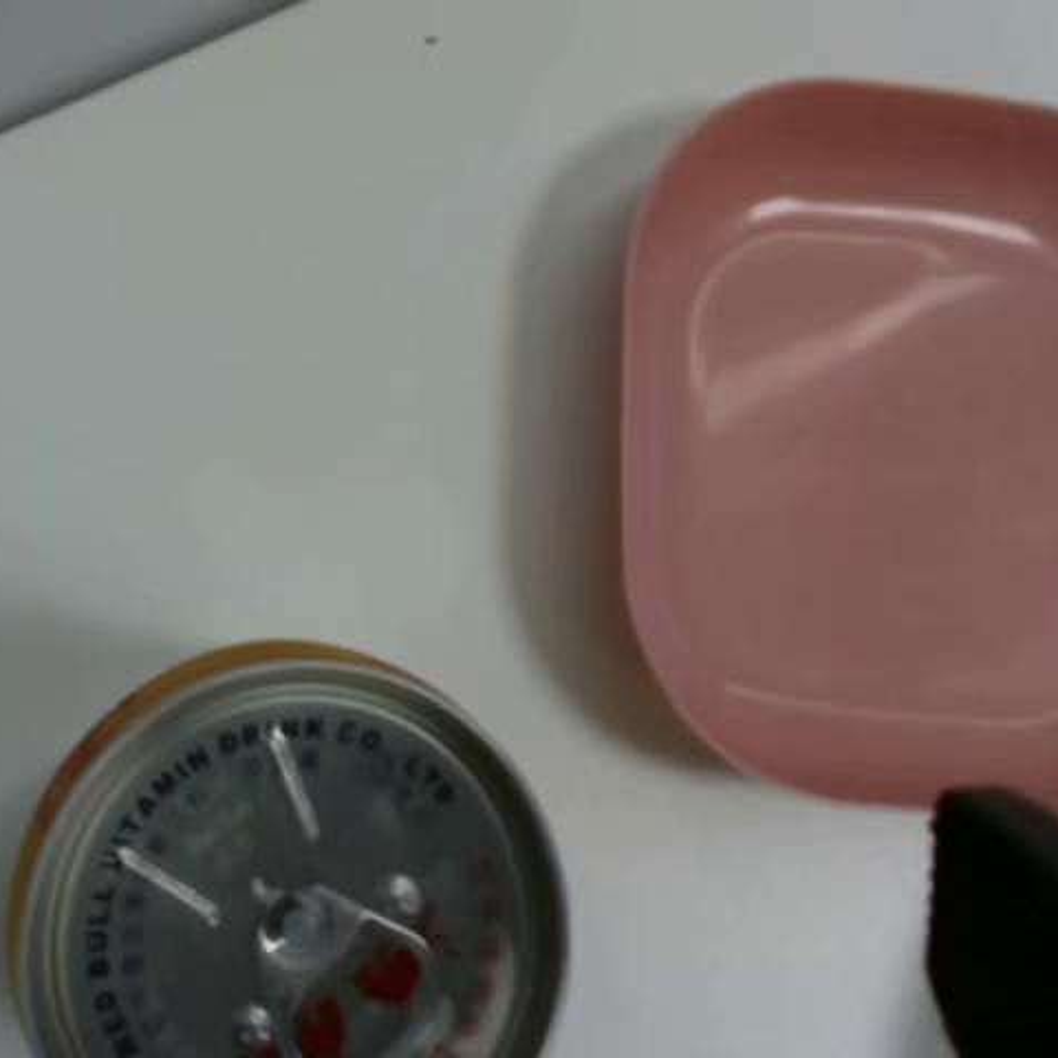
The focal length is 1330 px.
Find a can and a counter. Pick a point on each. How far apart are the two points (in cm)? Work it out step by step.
Can: at (287, 884), depth ≈ 14.2 cm
Counter: at (146, 329), depth ≈ 23.4 cm
Difference across the image ≈ 8.0 cm
Depth difference = 23.4 - 14.2 = 9.2 cm
Straight-line distance = sqrt(difference across the image^2 + depth difference^2) = sqrt(8.0^2 + 9.2^2) = 12.2 cm
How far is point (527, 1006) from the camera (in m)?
0.145
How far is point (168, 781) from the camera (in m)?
0.141
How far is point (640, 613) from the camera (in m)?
0.230
